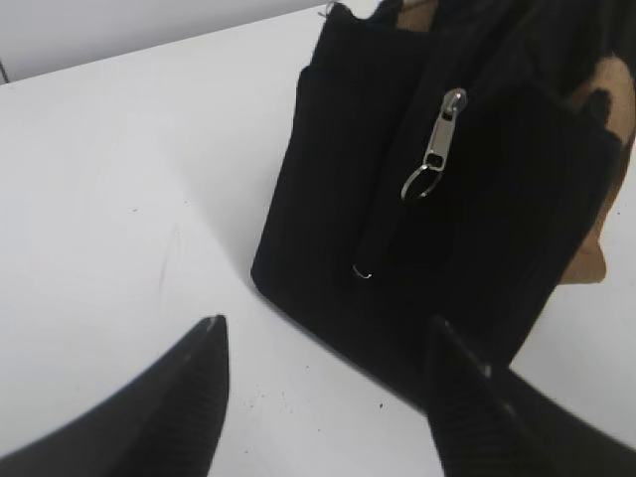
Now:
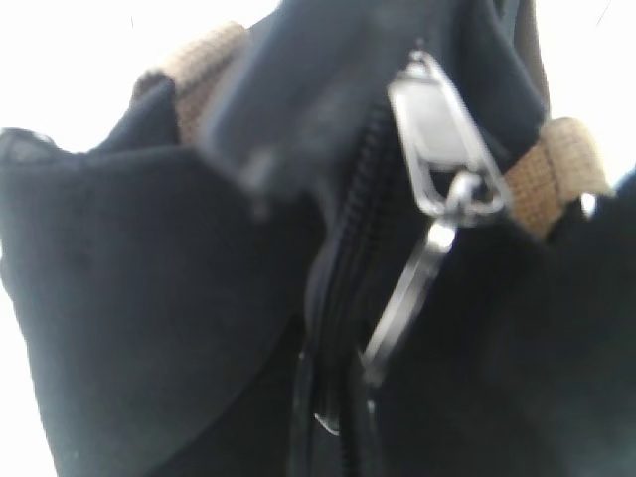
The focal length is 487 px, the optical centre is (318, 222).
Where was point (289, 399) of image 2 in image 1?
on the gripper
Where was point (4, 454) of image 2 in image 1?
[213, 221]
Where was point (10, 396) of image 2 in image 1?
[223, 193]
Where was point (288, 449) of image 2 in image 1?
on the gripper
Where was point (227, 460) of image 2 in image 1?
on the gripper
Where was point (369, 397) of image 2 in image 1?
on the gripper
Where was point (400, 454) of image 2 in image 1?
on the gripper
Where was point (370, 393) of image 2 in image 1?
on the gripper
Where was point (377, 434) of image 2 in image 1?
on the gripper
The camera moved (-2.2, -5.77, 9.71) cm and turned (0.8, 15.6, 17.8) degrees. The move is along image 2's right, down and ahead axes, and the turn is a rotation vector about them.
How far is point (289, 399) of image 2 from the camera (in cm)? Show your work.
Same point in image 1: it moves with the camera, so can't triangulate
Depth ≈ 8.1 cm
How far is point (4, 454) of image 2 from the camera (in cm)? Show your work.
Same point in image 1: (213, 221)
Lens distortion: small
With the camera's turn undone = (213, 221) rotated by (-0.8, -15.6, -17.8) degrees = (70, 285)
Disparity in y = 285 − 454 = -169 px
Pixels from centre = 285 − 222 = 63 px
Depth = (focal length × move down − pixels from centre × move ahead) ÷ disparity = (487 × (-5.77) − 63 × 9.71) ÷ (-169) = (-2809.99 − 611.73) ÷ (-169) = -3421.72 ÷ (-169) = 20.2 cm
